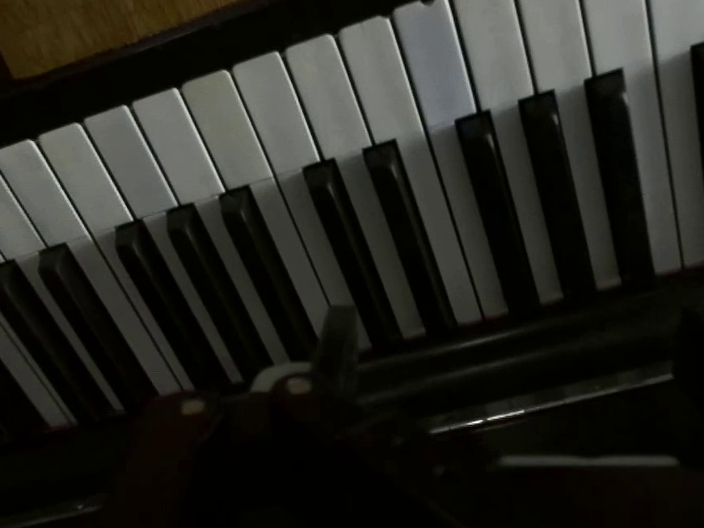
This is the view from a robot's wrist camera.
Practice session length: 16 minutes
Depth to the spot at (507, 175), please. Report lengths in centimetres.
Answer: ~24.9 cm
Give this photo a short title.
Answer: Piano keys in dim light
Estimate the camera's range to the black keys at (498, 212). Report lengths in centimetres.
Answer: ~25.3 cm
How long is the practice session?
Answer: 16 minutes
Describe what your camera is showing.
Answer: A dimly lit piano-style keyboard runs at a slant across the view, with a patch of brown wood at the top left and dark, hard-to-make-out shapes along the bottom.
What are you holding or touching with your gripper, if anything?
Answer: It's too dark to be sure, but a grey, flat-ended piece can be seen among the dark shapes by the edge of the keys.
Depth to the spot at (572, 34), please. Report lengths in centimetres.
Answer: ~22.4 cm
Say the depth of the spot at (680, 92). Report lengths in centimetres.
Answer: ~22.7 cm
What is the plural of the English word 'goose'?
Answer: Geese
